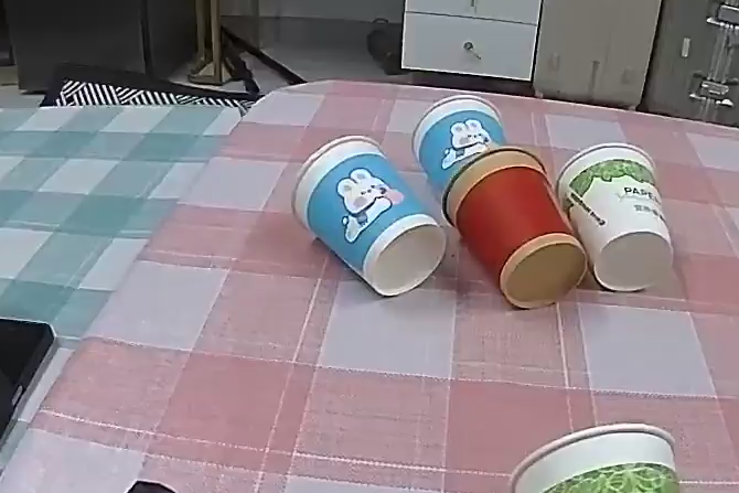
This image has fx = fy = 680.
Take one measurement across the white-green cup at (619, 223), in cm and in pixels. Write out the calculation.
Actual size ≈ 10.7 cm
Edges: (593, 146), (642, 290)
Size in the image = sqrt((642 - 593)^2 + (290 - 146)^2) = 152 px
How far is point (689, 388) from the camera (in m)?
0.38
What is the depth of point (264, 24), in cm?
213.8
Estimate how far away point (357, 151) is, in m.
0.42
